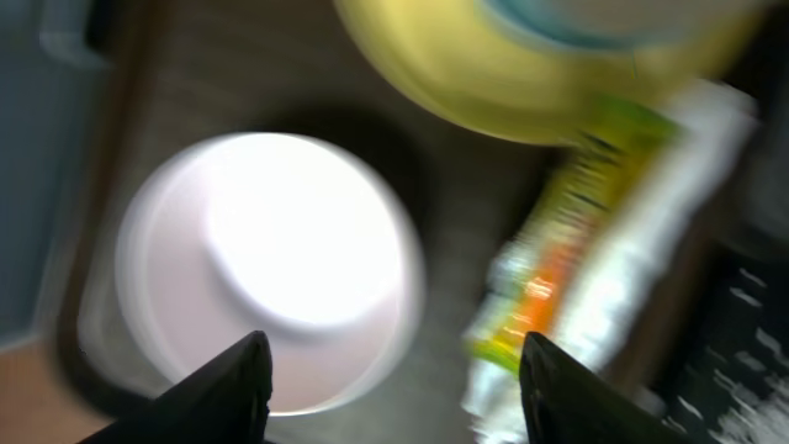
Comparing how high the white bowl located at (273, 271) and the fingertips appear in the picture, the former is higher.
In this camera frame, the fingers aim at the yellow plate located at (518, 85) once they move up.
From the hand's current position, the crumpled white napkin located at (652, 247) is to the right.
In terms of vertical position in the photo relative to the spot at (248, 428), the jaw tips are further up.
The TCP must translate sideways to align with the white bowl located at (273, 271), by 0.06 m to the left.
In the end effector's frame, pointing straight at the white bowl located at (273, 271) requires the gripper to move down.
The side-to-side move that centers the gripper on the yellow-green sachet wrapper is 0.08 m to the right.
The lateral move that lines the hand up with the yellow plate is 0.06 m to the right.
